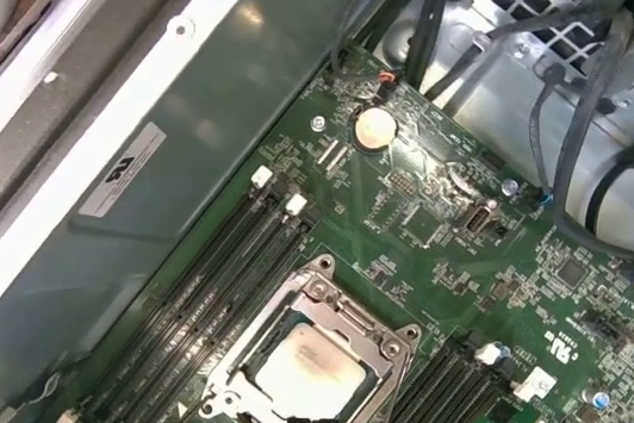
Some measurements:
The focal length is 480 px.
Panning which way, right or left, would carry the long black memory sockets out of view before it ever reaches the centre? Answer: right
To give the round silvery coin battery located at (x=373, y=124) more sideways clearance from the long black memory sockets, which way should the round silvery coin battery located at (x=373, y=124) be slid in the image, left or right? Answer: right
